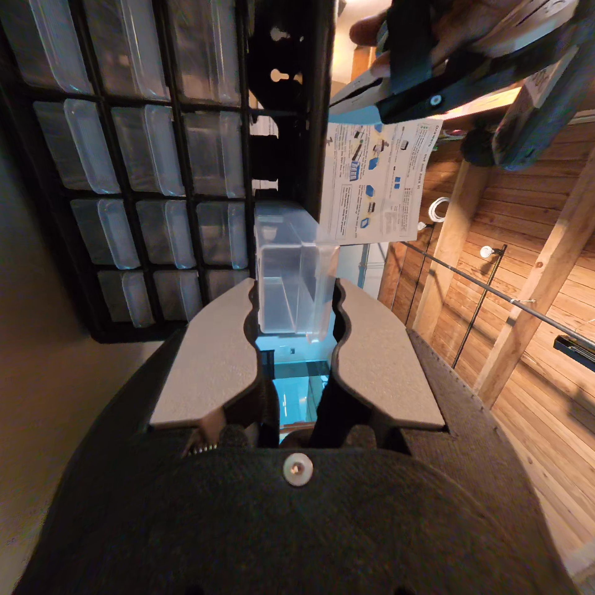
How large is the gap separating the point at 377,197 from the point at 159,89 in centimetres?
54.8

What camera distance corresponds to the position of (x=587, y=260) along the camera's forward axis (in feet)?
6.61

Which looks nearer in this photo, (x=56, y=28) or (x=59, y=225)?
(x=56, y=28)

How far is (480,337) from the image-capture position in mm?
3043

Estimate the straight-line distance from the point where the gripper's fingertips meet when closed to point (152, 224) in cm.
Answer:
14.4

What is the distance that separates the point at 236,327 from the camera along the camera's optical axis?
0.09 metres

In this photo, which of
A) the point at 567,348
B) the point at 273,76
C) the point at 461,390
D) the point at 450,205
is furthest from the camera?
the point at 450,205

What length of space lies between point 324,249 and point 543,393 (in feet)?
11.01

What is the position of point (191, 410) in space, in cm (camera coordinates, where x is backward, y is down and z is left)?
(-6.4, 2.9, 2.7)

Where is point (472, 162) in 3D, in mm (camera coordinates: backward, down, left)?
(-2453, -1326, -1719)

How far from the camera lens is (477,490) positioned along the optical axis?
5.0cm

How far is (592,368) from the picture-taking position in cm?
166.4

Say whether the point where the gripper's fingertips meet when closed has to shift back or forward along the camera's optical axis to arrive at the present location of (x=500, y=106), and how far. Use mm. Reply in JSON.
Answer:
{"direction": "forward", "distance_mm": 1428}

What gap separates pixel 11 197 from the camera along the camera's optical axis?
168 millimetres

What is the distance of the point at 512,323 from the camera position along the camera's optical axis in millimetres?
2351

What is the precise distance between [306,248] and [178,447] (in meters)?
0.09

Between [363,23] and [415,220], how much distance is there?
0.58m

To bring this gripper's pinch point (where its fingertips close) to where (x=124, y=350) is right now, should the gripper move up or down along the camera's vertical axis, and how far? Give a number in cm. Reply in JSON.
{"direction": "down", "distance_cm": 7.2}

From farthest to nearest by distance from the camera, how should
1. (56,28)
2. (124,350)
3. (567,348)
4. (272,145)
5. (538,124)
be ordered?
(567,348) → (124,350) → (272,145) → (538,124) → (56,28)

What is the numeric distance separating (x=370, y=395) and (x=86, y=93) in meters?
0.24

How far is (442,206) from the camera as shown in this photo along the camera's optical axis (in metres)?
3.38

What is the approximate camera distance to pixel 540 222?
2.35 meters

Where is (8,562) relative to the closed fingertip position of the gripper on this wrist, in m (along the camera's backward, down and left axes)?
(-0.015, 0.178, 0.184)

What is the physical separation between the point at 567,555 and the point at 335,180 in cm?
380.5

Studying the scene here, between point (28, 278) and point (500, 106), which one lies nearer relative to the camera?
point (28, 278)

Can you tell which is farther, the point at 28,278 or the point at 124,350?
the point at 124,350

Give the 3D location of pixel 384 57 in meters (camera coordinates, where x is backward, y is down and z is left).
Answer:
(-0.155, -0.149, -0.054)
